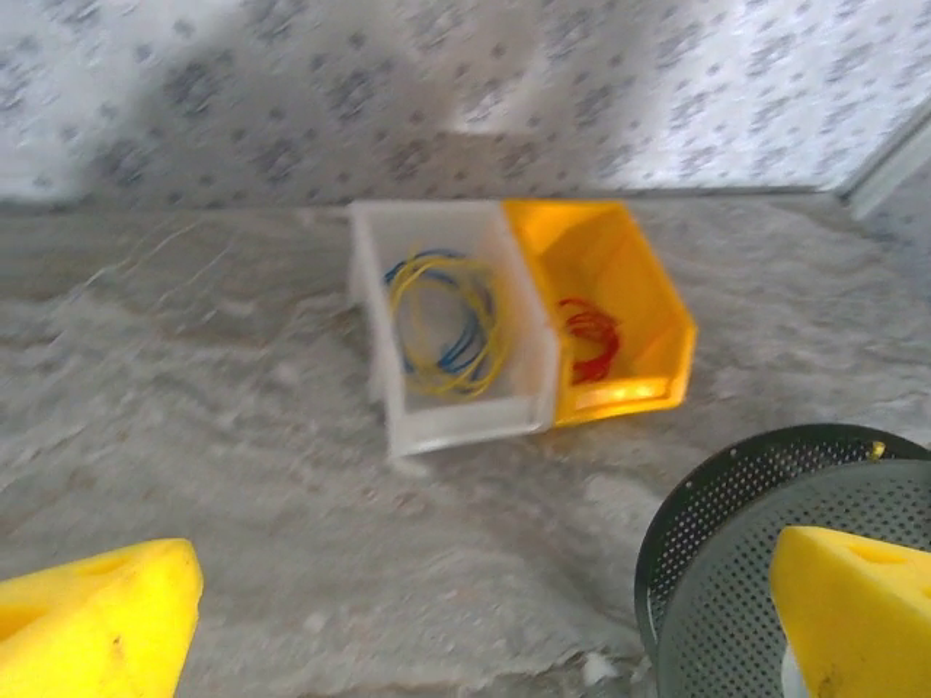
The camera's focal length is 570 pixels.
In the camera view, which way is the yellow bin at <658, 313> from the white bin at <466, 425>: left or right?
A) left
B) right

B

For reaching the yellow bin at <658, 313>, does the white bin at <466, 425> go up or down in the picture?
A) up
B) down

A

